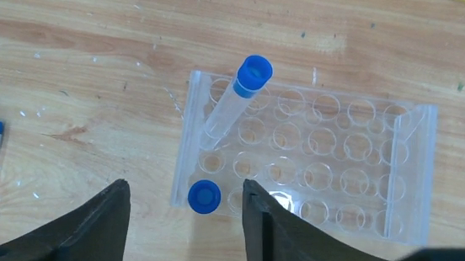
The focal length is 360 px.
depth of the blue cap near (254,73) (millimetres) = 146
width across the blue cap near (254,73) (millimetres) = 12
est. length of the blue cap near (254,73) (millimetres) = 19
